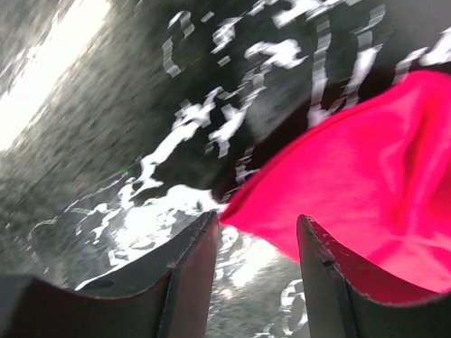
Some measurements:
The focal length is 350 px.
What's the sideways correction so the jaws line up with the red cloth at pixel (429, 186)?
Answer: 8.5 centimetres to the right
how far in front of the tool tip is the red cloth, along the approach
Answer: approx. 2.9 centimetres
